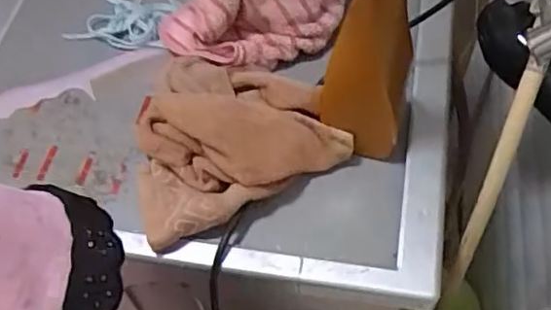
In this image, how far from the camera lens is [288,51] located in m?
0.713

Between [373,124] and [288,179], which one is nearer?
[288,179]

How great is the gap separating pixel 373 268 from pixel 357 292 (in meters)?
0.027

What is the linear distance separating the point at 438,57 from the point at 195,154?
0.296 m

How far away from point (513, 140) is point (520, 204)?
1.552 feet

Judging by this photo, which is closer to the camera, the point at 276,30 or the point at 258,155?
the point at 258,155

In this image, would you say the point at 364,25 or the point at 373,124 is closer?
the point at 364,25

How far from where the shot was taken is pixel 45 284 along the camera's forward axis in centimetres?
28.0

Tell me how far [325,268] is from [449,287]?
0.224m

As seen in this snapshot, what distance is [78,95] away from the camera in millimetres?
711

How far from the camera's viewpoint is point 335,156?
0.626 m

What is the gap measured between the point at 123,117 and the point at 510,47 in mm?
495

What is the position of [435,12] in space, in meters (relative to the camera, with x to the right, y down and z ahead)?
(0.168, -0.150, 0.632)

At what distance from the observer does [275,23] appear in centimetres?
69.6

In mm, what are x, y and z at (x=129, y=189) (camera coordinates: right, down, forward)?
(-150, 35, 647)

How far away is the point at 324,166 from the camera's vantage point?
63.6 cm

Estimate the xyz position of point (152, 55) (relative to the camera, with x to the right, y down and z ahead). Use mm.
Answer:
(-141, -115, 722)

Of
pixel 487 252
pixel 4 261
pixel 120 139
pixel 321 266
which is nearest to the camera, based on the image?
pixel 4 261

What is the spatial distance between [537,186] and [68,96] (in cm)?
72.9

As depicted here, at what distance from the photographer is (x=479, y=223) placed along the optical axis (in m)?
0.645

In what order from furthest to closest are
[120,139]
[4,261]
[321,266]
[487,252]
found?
[487,252] > [120,139] > [321,266] > [4,261]

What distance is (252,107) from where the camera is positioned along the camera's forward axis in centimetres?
63.2

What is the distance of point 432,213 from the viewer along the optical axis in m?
0.615
